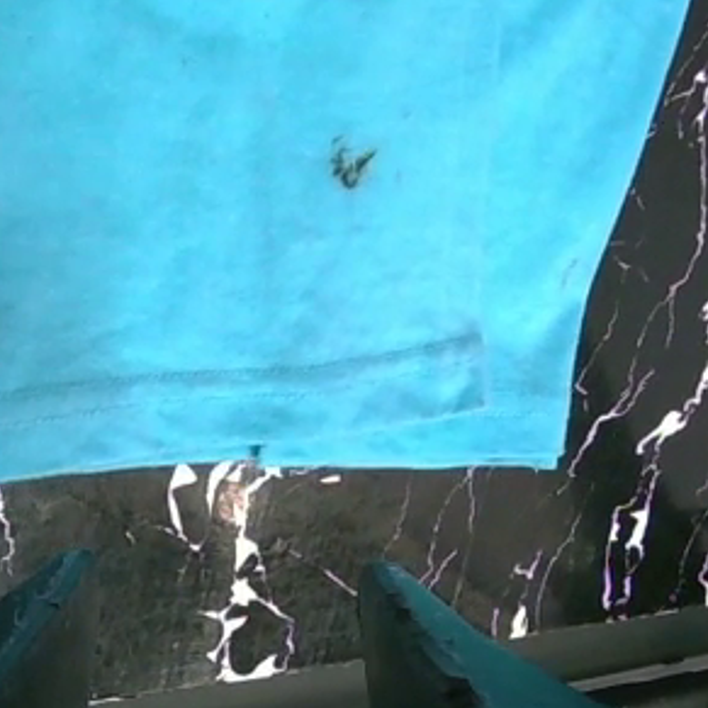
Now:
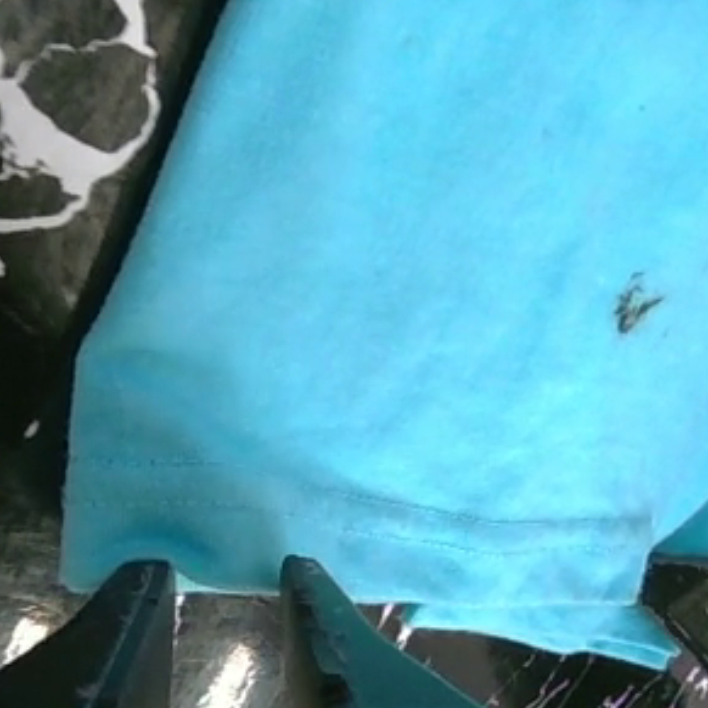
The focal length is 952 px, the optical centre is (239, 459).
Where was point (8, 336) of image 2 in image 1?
out of view
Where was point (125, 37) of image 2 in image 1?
out of view
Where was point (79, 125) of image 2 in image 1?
out of view
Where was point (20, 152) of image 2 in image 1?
out of view
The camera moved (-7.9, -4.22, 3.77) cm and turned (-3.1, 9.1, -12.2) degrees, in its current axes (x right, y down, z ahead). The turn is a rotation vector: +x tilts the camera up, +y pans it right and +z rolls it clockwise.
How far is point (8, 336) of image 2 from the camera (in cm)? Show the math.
Same point in image 1: out of view, so can't triangulate
Depth ≈ 12.9 cm
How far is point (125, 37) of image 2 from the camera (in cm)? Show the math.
Same point in image 1: out of view, so can't triangulate
Depth ≈ 11.4 cm
